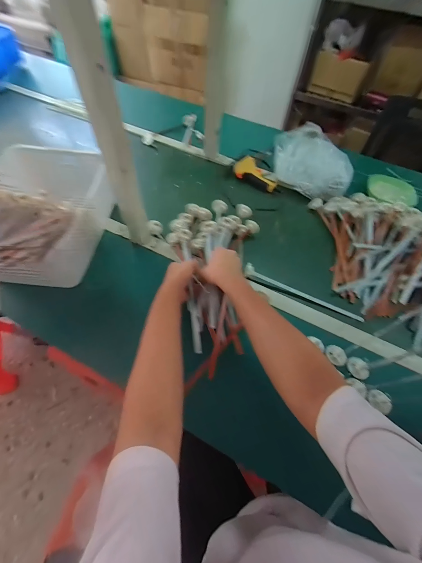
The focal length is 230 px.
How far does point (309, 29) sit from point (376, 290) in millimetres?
1794

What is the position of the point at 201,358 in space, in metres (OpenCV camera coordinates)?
(-0.018, 0.149, 0.447)

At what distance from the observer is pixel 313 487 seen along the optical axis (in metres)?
0.380

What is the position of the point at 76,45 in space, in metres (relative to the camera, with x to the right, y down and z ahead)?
(-0.174, -0.306, 0.301)

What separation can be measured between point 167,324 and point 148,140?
2.597 feet

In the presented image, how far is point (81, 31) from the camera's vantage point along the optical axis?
0.293 metres

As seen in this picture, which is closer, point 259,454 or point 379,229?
point 259,454

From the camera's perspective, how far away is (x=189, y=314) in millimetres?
481

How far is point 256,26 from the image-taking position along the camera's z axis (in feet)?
5.210

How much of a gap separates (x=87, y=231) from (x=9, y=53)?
134.0cm

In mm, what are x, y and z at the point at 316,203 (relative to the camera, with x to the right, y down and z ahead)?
(323, -237, 708)

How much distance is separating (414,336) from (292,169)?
0.556m

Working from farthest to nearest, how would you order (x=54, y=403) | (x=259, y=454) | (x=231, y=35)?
(x=231, y=35) > (x=54, y=403) > (x=259, y=454)

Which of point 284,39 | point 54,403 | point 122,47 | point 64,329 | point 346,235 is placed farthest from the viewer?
point 122,47

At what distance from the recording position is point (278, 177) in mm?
770

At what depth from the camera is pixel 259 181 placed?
763mm

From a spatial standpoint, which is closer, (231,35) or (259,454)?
(259,454)

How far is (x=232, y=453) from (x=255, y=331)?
0.840 feet

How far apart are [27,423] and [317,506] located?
1251 millimetres

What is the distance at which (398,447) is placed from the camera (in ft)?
0.764

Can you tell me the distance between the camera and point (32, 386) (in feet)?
3.685

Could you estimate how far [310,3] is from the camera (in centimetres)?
137.0

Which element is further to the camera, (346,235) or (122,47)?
(122,47)
